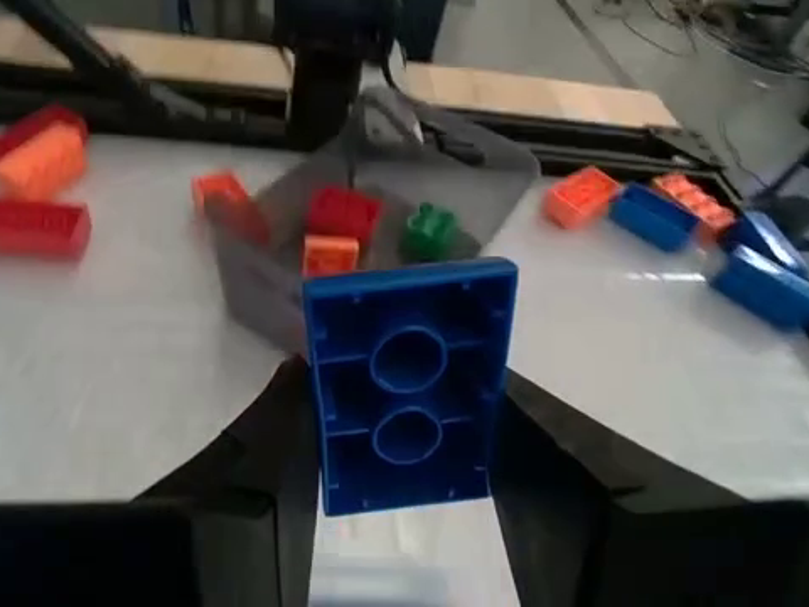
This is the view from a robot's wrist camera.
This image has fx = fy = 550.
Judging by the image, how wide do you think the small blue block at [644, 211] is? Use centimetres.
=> roughly 3.6cm
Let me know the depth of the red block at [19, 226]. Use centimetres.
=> Roughly 34.3cm.
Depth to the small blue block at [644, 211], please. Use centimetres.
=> 44.5cm from the camera.
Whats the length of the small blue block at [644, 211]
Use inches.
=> 2.5in.
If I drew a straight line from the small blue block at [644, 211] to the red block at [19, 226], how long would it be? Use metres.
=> Roughly 0.465m in a straight line.
